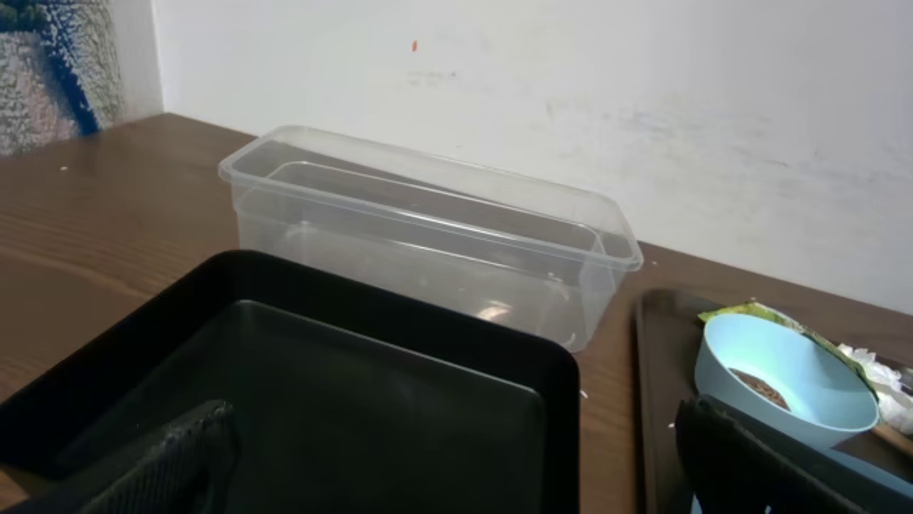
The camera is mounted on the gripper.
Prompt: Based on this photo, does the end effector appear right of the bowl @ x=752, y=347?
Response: No.

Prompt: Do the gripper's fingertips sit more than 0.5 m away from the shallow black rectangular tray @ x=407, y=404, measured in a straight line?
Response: No.

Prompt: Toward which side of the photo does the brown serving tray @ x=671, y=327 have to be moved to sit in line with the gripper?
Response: Left.

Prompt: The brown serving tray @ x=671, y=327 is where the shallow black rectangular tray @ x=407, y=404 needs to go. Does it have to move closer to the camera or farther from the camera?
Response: Farther.

